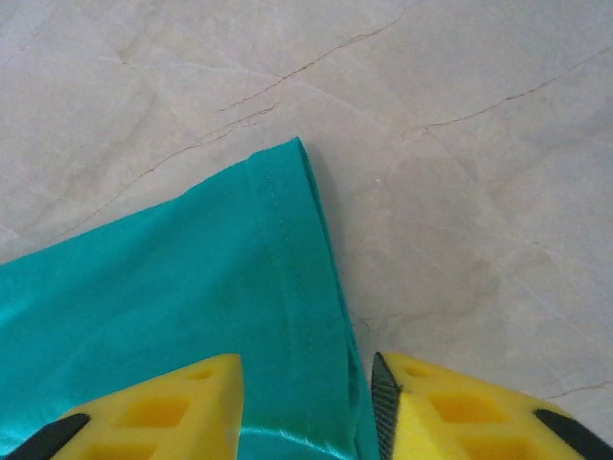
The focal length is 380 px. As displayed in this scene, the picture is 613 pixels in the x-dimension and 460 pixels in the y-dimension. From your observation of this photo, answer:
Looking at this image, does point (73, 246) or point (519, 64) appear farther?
point (73, 246)

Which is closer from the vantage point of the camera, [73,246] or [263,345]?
[263,345]

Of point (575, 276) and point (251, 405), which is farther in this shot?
point (251, 405)

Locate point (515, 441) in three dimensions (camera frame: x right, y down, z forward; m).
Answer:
(0.033, 0.032, 0.057)

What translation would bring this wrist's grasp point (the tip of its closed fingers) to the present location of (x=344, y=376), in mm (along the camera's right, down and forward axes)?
(12, 11, 27)

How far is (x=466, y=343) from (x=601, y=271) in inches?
1.61

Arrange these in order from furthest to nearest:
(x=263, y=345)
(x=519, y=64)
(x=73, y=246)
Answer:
(x=73, y=246) → (x=263, y=345) → (x=519, y=64)

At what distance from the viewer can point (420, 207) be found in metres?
0.114

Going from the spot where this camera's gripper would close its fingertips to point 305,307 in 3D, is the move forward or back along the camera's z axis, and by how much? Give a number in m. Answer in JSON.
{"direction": "forward", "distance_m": 0.030}

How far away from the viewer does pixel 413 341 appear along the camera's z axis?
11.8 centimetres

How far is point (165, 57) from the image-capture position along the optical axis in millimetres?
135

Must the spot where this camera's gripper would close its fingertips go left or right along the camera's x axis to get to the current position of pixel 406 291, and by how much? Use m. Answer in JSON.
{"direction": "right", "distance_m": 0.031}

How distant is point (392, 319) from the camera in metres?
0.120

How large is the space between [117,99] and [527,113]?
0.140 meters

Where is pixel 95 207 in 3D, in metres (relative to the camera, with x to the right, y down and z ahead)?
(-0.083, -0.010, 0.151)

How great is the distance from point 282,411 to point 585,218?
0.108 metres

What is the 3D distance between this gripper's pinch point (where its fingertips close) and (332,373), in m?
0.031

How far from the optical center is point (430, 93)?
110mm

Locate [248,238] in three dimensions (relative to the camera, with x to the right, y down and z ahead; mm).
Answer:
(-18, 2, 126)

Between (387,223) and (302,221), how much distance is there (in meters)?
0.027

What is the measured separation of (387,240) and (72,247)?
0.405ft

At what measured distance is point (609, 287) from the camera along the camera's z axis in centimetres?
10.1

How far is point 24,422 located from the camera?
162mm

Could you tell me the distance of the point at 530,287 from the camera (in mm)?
107

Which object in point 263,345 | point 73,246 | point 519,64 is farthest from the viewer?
point 73,246

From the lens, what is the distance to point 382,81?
11.3 cm
